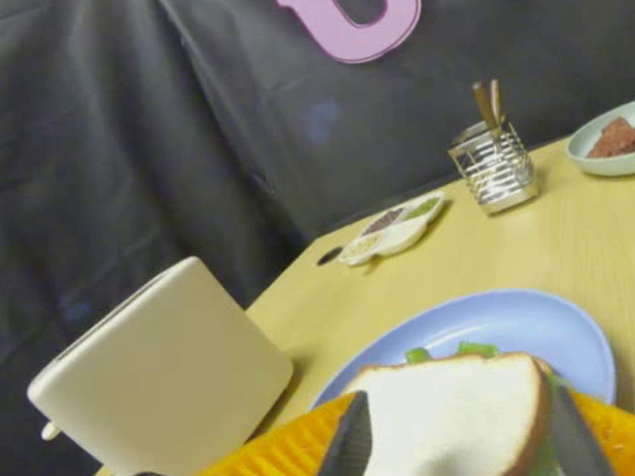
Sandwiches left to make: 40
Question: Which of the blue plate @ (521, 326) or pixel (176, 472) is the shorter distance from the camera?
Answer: the blue plate @ (521, 326)

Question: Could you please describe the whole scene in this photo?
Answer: A slice of white bread is in front of the camera between orange gripper fingers, above a blue plate with some green pieces near it. A cream-coloured toaster, a divided white dish, a metal wire holder and a pale bowl with reddish-brown food stand on a light wooden-looking table. Dark sheeting hangs behind the table, with a pink shape on it.

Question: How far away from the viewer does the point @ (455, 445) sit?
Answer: 16.7 cm

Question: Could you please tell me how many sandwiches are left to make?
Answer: 40 sandwiches

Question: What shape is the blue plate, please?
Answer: The blue plate is round.

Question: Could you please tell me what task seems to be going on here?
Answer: The gripper seems to be making a sandwich with a slice of bread.

